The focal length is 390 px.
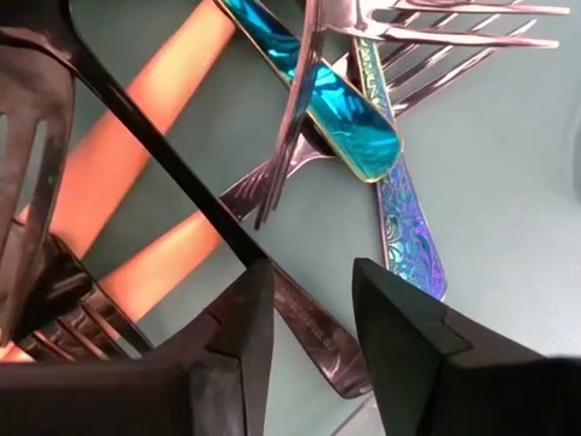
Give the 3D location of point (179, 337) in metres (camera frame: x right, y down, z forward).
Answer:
(-0.019, 0.020, 0.065)

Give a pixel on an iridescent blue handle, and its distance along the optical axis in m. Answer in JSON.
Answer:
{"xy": [349, 109], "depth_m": 0.099}

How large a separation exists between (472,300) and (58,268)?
0.424 feet

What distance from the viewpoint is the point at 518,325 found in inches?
5.74

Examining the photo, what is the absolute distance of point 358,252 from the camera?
0.12 metres

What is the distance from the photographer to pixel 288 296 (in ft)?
0.39

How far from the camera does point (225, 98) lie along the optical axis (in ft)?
0.34

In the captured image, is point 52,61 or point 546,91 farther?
point 546,91

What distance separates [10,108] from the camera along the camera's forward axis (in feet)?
0.27

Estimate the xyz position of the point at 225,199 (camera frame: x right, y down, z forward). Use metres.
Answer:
(-0.018, -0.005, 0.108)

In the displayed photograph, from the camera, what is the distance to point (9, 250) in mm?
91

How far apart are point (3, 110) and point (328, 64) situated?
0.08m

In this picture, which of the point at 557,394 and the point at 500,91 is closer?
the point at 557,394

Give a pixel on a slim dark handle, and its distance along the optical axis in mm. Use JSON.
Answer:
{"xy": [167, 158], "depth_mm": 95}

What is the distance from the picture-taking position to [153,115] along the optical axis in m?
0.09

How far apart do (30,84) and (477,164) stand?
12.3 centimetres

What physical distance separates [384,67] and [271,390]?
106 mm

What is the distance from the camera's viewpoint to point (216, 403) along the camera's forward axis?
49mm

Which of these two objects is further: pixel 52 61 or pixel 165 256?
pixel 165 256
